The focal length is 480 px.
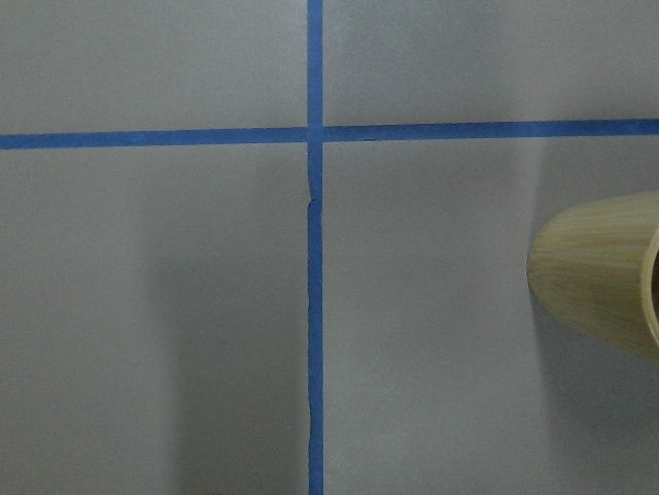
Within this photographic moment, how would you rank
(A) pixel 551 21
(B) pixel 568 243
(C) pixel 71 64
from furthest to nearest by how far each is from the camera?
(C) pixel 71 64 > (A) pixel 551 21 > (B) pixel 568 243

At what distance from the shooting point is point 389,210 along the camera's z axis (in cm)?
31.0

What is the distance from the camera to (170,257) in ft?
1.055

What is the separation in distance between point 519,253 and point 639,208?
107 millimetres

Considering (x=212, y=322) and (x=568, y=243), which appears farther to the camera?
(x=212, y=322)

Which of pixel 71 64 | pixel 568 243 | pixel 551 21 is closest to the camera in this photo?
pixel 568 243

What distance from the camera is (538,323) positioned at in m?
0.306

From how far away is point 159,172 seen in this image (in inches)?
12.60

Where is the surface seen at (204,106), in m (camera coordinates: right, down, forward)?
(-0.084, -0.092, 0.316)

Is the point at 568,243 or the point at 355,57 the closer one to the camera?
the point at 568,243

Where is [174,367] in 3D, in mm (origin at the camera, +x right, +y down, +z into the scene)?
(-106, 83, 324)

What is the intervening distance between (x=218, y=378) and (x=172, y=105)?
0.186 m

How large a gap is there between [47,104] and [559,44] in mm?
339

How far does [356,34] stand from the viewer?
1.009 ft

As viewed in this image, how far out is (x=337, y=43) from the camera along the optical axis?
1.012 feet

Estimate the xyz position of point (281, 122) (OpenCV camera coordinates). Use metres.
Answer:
(-0.032, -0.081, 0.313)

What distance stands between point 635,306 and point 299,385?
0.676ft

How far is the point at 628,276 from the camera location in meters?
0.186

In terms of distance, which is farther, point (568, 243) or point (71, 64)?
point (71, 64)

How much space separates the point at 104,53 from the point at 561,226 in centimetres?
31.1

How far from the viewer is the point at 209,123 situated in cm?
31.6

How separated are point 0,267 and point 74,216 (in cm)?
6.5

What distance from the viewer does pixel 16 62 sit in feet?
1.063
